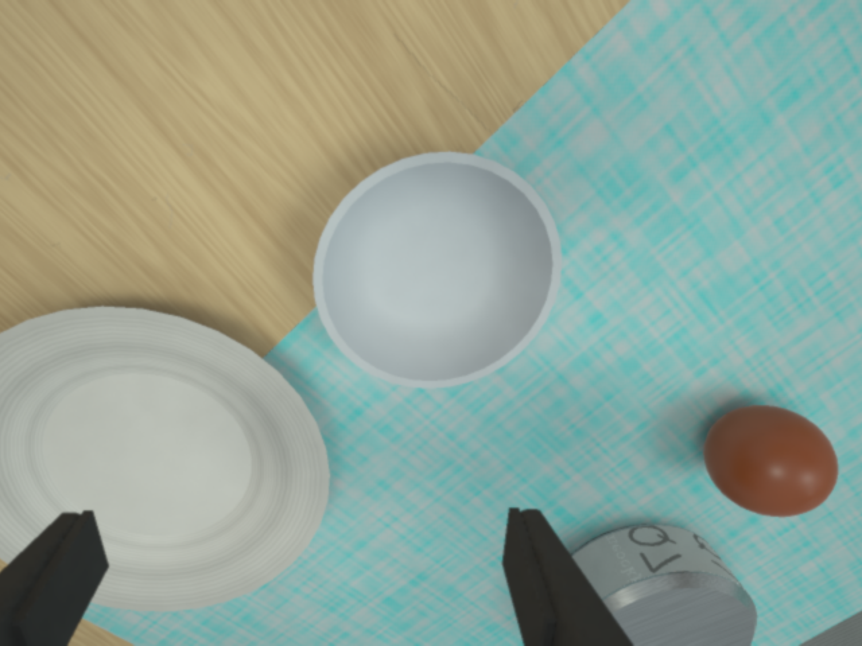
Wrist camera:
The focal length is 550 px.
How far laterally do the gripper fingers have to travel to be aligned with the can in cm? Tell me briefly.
Around 13.8 cm to the right.
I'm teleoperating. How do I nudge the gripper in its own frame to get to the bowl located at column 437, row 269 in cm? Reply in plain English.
Roughly 3.9 cm to the right, 3.0 cm up and 9.3 cm forward.
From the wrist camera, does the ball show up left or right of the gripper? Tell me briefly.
Looks like right.
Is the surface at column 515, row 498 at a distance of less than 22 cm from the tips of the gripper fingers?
Yes
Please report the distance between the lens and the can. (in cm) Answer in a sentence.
It's about 22.5 cm away.
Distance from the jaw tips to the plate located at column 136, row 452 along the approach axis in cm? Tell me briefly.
8.7 cm in the pointing direction.
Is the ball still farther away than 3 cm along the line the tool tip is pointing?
Yes
